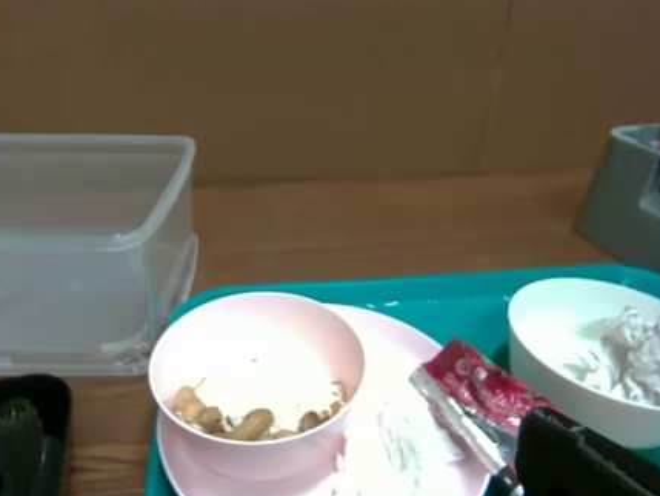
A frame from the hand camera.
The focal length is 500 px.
Q1. What distance separates point 265,177 from the camera? (in cm)
A1. About 61.7 centimeters from the camera.

Q2. What distance separates point 205,224 from the camera? (in cm)
A2. About 51.5 centimeters from the camera.

Q3. What distance separates point 273,77 from the camera? (in cm)
A3. About 55.6 centimeters from the camera.

Q4. What distance separates point 416,33 from the camera? (in cm)
A4. About 56.3 centimeters from the camera.

Q5. What distance separates point 485,258 from the camera? (in cm)
A5. About 48.4 centimeters from the camera.

Q6. What distance separates point 411,456 from the camera? (in cm)
A6. About 27.5 centimeters from the camera.

Q7. Estimate the camera's range to point 382,93. (in cm)
A7. Looks like 59.0 centimeters.

